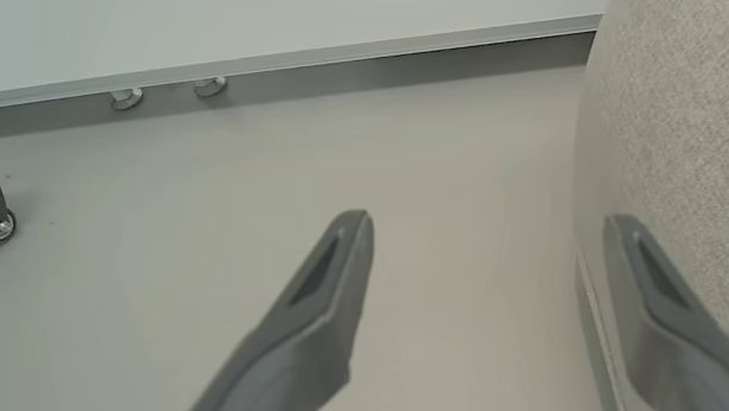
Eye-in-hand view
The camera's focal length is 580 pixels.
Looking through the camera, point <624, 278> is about 9.0 centimeters away.
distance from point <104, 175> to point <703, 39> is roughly 63.6 centimeters
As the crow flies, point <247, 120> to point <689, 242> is 56.9 centimeters.
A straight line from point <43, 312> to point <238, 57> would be 30.1 centimeters long.
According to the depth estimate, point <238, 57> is 62.6 centimeters from the camera.
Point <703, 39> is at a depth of 18.4 centimeters.
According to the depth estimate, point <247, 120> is 68.3 centimeters from the camera.
